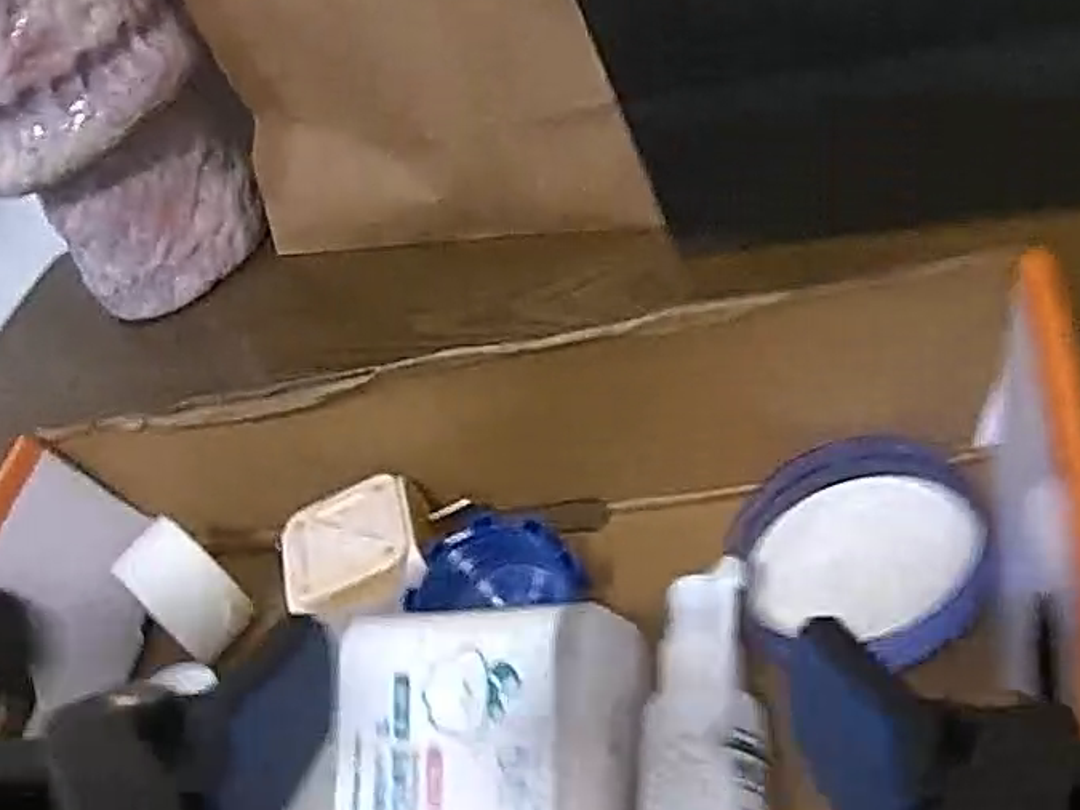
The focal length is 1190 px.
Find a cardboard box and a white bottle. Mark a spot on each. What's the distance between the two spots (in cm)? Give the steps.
Cardboard box: pixel (661, 415), depth ≈ 32.0 cm
White bottle: pixel (706, 804), depth ≈ 24.2 cm
Gap in the image plane ≈ 8.0 cm
Depth gap = 32.0 - 24.2 = 7.8 cm
Total distance = sqrt(gap in the image plane^2 + depth gap^2) = sqrt(8.0^2 + 7.8^2) = 11.2 cm
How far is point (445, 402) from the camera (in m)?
0.34
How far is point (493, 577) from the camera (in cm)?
32.4
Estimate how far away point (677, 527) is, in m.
0.34
